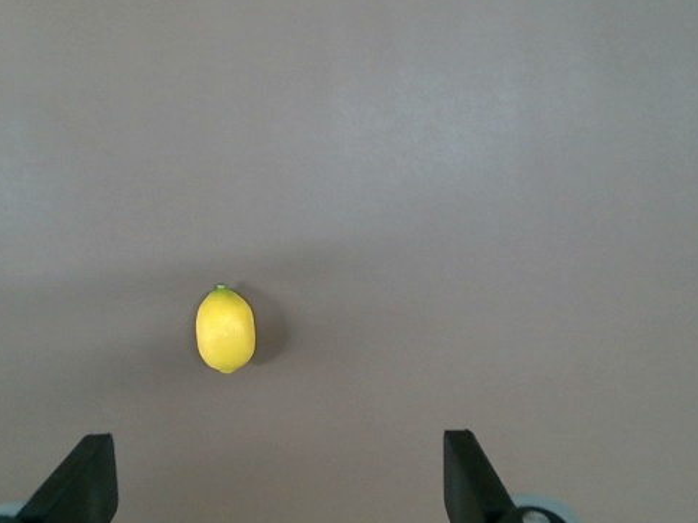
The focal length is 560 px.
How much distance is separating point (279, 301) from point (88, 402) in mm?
252

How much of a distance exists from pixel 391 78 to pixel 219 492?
1.649 feet

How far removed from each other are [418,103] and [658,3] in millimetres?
263

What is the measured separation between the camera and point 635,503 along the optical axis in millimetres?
647

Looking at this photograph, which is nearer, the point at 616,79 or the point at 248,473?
the point at 616,79

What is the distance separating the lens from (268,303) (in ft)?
2.025

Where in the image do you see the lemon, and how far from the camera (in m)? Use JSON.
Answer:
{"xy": [224, 330], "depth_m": 0.563}

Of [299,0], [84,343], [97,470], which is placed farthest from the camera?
[84,343]

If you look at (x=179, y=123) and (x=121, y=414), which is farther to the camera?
(x=121, y=414)

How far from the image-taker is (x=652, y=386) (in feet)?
2.064

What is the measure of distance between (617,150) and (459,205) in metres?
0.175

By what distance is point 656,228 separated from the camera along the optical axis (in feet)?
1.990

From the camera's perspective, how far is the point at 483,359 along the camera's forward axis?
625 mm

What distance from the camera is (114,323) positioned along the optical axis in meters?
0.619

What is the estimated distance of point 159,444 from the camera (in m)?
0.638

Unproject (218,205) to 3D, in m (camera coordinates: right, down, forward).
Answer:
(-0.143, -0.062, 0.602)

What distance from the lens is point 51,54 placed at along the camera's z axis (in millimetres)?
579

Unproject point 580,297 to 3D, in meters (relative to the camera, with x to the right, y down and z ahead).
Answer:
(0.249, 0.038, 0.616)
